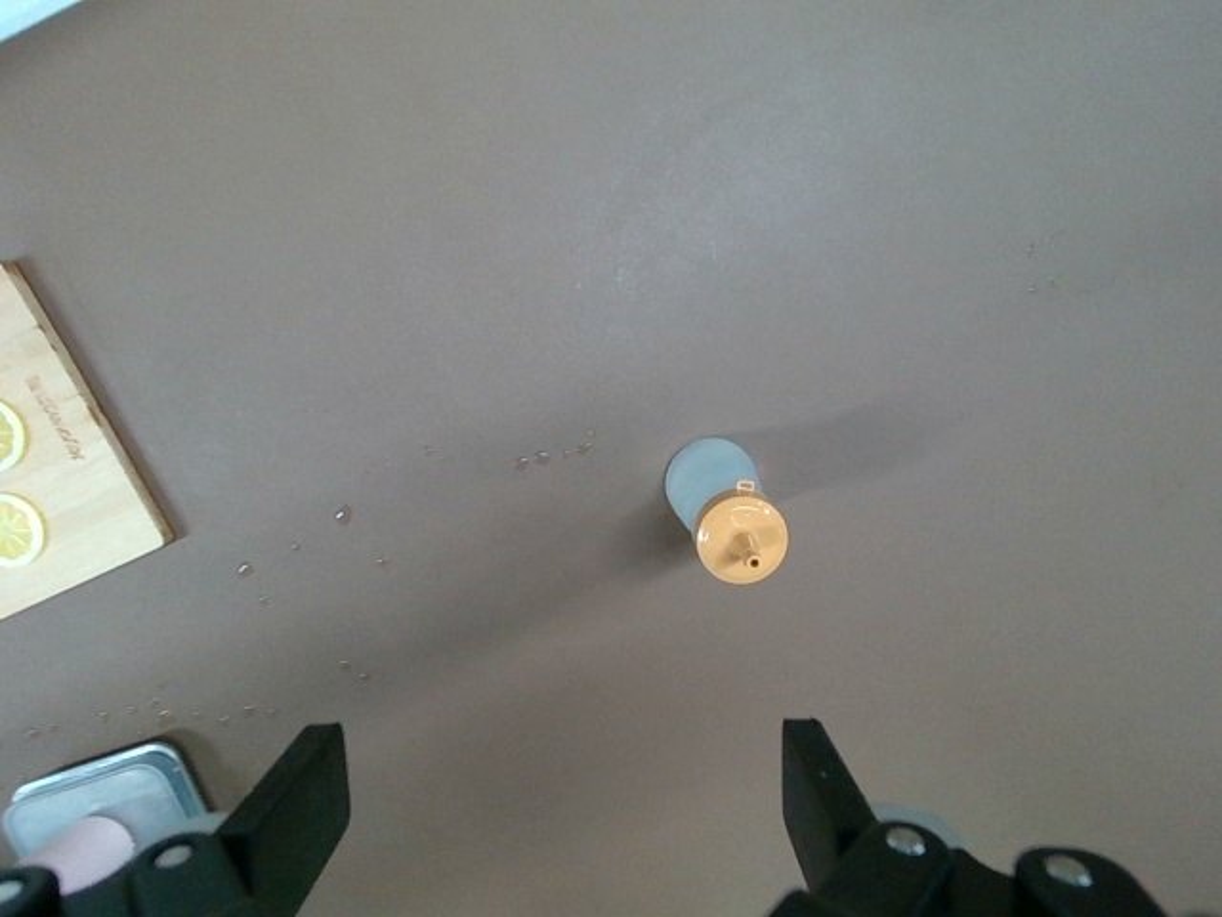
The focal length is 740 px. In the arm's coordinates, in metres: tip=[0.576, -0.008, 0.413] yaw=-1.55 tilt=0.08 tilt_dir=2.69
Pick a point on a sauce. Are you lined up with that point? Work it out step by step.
Sauce: pixel (736, 526)
Where the gripper would land: (614, 438)
Gap right in the picture ≈ 0.073 m
Gap up in the picture ≈ -0.027 m
Picture right, in the arm's axes = (cos(yaw), sin(yaw)) = (cos(-1.55), sin(-1.55)) = (0.021, -1.000)
Picture up, in the arm's axes = (-sin(yaw), cos(yaw)) = (1.000, 0.021)
Move = gap right * picture right + gap up * picture up = 0.073 * (0.021, -1.000) + (-0.027) * (1.000, 0.021) = (-0.025, -0.074) m
Target = tip + move = (0.576, -0.008) + (-0.025, -0.074) = (0.551, -0.082) m
Distance to move = sqrt((-0.025)^2 + (-0.074)^2) = 0.078 m
Lined up (within 0.02 m)? 0.078 >= 0.02, so no
